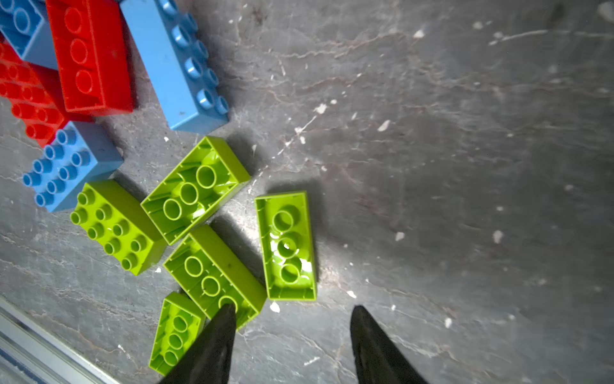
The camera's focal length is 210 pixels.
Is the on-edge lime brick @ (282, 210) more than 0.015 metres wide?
Yep.
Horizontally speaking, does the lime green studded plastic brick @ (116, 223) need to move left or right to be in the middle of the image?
right
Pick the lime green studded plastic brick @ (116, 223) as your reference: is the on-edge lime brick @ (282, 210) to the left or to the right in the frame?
right
